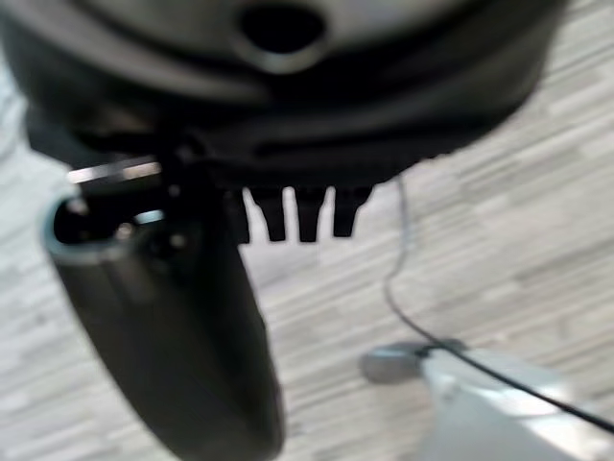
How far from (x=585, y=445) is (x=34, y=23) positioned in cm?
37.6

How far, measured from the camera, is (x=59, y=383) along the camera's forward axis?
0.780 m

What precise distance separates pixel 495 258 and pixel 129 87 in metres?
0.681

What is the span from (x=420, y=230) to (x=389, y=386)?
0.325m

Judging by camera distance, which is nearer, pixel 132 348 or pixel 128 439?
pixel 132 348

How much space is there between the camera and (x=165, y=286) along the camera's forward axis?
6.3cm

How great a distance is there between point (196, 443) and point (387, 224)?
1.921ft

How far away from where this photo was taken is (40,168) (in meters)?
0.960

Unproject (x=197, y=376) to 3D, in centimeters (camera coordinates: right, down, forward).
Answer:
(-2.8, 3.6, 7.5)

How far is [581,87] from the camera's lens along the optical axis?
23.33 inches

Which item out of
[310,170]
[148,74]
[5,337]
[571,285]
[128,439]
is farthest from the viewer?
[5,337]

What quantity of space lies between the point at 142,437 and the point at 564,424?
0.817 metres

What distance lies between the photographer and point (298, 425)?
0.610 meters

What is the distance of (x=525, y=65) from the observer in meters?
0.044

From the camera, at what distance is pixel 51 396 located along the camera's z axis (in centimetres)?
78.1

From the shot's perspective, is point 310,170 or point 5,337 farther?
point 5,337

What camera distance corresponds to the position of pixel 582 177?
57.2cm

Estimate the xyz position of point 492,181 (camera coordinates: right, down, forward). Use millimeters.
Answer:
(391, -123, 603)

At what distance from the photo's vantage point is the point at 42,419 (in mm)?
778

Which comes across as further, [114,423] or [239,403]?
[114,423]

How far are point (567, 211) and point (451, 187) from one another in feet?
0.726

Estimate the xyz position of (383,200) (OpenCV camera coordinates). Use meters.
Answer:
(0.171, -0.088, 0.634)

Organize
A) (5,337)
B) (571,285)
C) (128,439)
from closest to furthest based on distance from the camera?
1. (571,285)
2. (128,439)
3. (5,337)
